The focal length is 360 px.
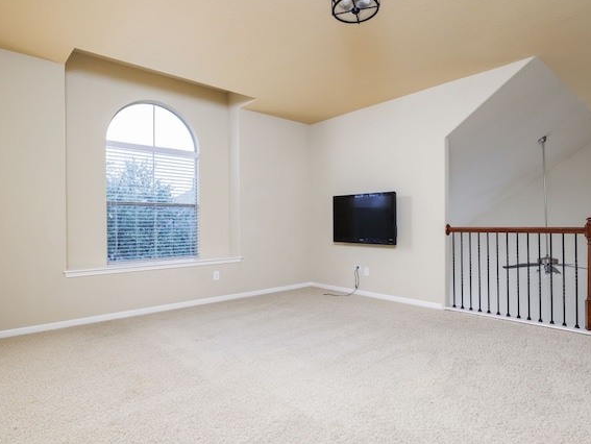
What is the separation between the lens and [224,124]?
209 inches

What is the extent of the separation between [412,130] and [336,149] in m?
1.35

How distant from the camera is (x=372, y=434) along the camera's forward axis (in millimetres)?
1740

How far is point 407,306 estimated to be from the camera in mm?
4370

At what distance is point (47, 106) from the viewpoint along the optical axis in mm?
3696

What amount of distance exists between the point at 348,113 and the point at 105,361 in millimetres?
4360

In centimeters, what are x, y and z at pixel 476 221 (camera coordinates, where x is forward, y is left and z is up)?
(626, -327, 1)

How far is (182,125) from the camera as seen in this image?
4940 millimetres

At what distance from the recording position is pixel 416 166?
4.47m

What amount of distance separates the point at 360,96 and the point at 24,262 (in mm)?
4146

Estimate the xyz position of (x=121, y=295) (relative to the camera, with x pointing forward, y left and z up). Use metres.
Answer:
(4.10, 1.96, -0.83)

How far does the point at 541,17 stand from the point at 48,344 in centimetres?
493

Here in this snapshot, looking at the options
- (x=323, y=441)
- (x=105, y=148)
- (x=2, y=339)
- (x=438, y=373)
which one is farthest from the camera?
(x=105, y=148)

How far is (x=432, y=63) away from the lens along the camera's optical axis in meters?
3.58

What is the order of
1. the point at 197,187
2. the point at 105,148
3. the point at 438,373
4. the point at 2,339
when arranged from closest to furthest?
the point at 438,373
the point at 2,339
the point at 105,148
the point at 197,187

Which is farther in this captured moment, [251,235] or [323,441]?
[251,235]

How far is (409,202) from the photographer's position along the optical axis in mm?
4546

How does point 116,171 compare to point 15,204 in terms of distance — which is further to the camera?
point 116,171

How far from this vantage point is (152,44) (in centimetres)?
333

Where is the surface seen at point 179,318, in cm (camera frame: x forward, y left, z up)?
(402, 129, -108)

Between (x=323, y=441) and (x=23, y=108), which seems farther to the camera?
(x=23, y=108)

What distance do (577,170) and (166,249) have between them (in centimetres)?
679

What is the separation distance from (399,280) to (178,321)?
2764mm
